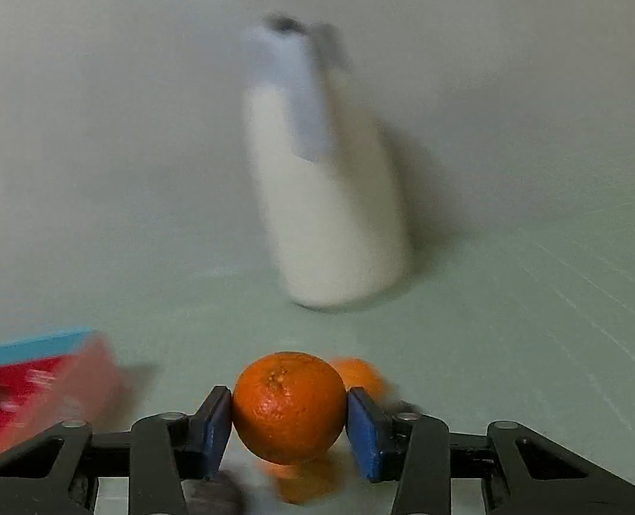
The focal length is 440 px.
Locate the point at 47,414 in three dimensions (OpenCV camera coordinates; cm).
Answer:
(-17.0, 9.7, 23.0)

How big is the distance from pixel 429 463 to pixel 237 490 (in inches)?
5.47

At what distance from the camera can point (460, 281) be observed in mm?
408

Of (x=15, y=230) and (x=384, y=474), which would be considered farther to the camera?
(x=15, y=230)

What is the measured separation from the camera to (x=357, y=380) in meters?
0.239

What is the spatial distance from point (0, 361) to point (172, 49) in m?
0.409

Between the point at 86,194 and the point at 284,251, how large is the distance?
0.319 m

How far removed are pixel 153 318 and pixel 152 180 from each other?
0.576ft

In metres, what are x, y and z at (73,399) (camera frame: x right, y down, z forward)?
(-0.170, 0.098, 0.265)

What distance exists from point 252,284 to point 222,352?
0.548 feet

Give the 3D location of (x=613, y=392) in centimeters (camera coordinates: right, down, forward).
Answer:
(17.4, 7.4, 20.8)

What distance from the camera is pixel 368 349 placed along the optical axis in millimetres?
327

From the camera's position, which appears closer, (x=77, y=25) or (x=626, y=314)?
(x=626, y=314)

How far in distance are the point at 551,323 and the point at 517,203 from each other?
0.261m

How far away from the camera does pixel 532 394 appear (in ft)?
0.756

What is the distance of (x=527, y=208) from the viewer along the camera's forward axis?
519 millimetres

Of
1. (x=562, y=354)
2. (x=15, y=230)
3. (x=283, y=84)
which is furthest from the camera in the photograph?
(x=15, y=230)

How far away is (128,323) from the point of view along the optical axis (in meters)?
0.506

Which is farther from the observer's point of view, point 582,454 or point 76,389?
point 76,389

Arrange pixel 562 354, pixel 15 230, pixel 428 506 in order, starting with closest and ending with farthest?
pixel 428 506 → pixel 562 354 → pixel 15 230

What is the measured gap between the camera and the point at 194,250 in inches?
21.88

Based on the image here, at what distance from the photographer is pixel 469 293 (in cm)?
37.9

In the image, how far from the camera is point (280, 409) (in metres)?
0.114
